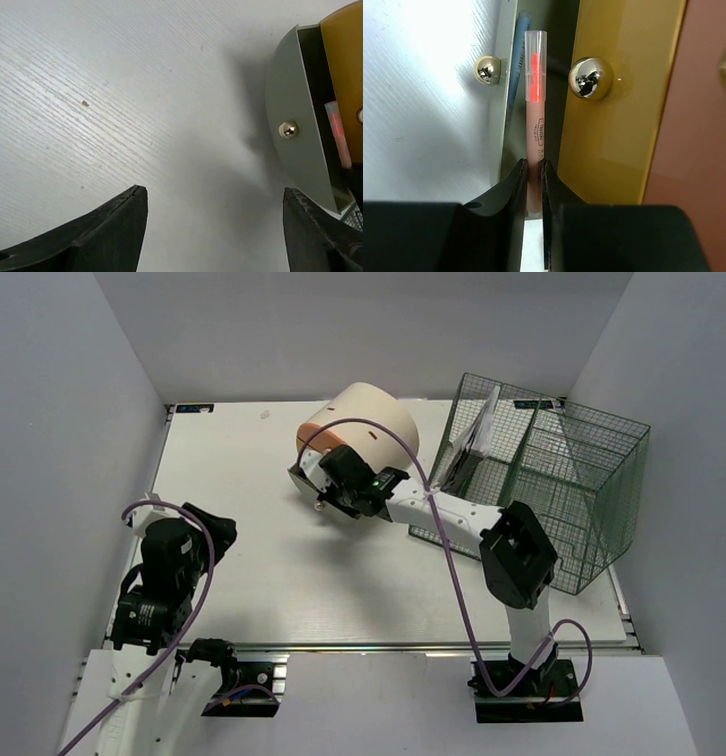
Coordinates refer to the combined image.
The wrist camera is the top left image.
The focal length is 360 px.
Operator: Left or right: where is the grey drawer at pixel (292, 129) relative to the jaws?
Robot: right
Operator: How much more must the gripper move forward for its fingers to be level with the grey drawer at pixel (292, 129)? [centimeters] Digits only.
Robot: 20.1
